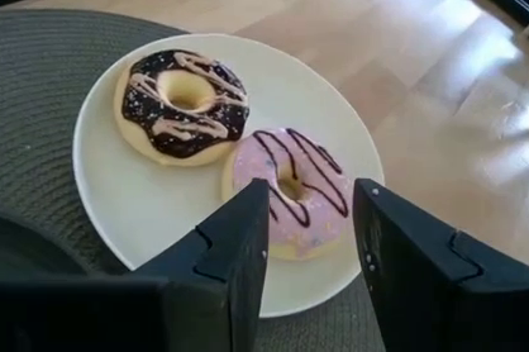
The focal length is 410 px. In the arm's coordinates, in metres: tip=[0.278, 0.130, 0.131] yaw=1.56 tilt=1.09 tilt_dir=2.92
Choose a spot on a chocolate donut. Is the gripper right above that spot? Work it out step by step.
Chocolate donut: at (183, 106)
Spot straight below the gripper: (192, 326)
Gap right in the image ≈ -0.029 m
Gap up in the image ≈ 0.117 m
Image right, in the arm's axes = (cos(yaw), sin(yaw)) = (cos(1.56), sin(1.56)) = (0.011, 1.000)
Image up, in the arm's axes = (-sin(yaw), cos(yaw)) = (-1.000, 0.011)
Move = gap right × image right + gap up × image up = -0.029 × (0.011, 1.000) + 0.117 × (-1.000, 0.011) = (-0.117, -0.028) m
Goal = tip + move = (0.278, 0.130) + (-0.117, -0.028) = (0.161, 0.102) m
Length of the move = √((-0.117)² + (-0.028)²) = 0.120 m
Lined up (within 0.02 m)? 0.120 ≥ 0.02, so no
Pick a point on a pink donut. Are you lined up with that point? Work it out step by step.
Pink donut: at (295, 194)
Spot straight below the gripper: (192, 326)
Gap right in the image ≈ 0.046 m
Gap up in the image ≈ 0.073 m
Image right, in the arm's axes = (cos(yaw), sin(yaw)) = (cos(1.56), sin(1.56)) = (0.011, 1.000)
Image up, in the arm's axes = (-sin(yaw), cos(yaw)) = (-1.000, 0.011)
Move = gap right × image right + gap up × image up = 0.046 × (0.011, 1.000) + 0.073 × (-1.000, 0.011) = (-0.072, 0.047) m
Goal = tip + move = (0.278, 0.130) + (-0.072, 0.047) = (0.206, 0.177) m
Length of the move = √((-0.072)² + 0.047²) = 0.086 m
Lined up (within 0.02 m)? 0.086 ≥ 0.02, so no
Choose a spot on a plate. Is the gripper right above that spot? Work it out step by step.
Plate: at (106, 200)
Spot straight below the gripper: (192, 326)
Gap right in the image ≈ -0.056 m
Gap up in the image ≈ 0.050 m
Image right, in the arm's axes = (cos(yaw), sin(yaw)) = (cos(1.56), sin(1.56)) = (0.011, 1.000)
Image up, in the arm's axes = (-sin(yaw), cos(yaw)) = (-1.000, 0.011)
Move = gap right × image right + gap up × image up = -0.056 × (0.011, 1.000) + 0.050 × (-1.000, 0.011) = (-0.051, -0.055) m
Goal = tip + move = (0.278, 0.130) + (-0.051, -0.055) = (0.227, 0.075) m
Length of the move = √((-0.051)² + (-0.055)²) = 0.075 m
Lined up (within 0.02 m)? 0.075 ≥ 0.02, so no
